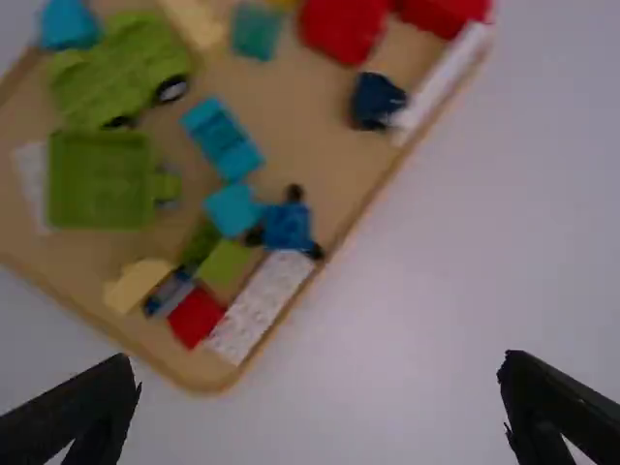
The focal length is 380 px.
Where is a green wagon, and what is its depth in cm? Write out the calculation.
Pixel: (100, 185)
Edge pixels: (111, 130), (111, 230)
Size in the image = 230 - 130 = 100 px
Physical size ~ 6.5 cm
Depth = focal length * physical size / size in the image = 380 * 6.5 / 100 = 24.7 cm
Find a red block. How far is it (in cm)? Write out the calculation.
Pixel: (196, 316)
Edge pixels: (176, 337), (214, 297)
Size in the image = sqrt((214 - 176)**2 + (337 - 297)**2) = 55 px
Physical size ~ 3.8 cm
Depth = focal length * physical size / size in the image = 380 * 3.8 / 55 = 26.3 cm
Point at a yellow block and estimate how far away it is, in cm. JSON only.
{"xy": [139, 283], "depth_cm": 25.7}
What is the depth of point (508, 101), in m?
0.314
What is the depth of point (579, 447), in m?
0.068
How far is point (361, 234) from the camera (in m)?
0.304
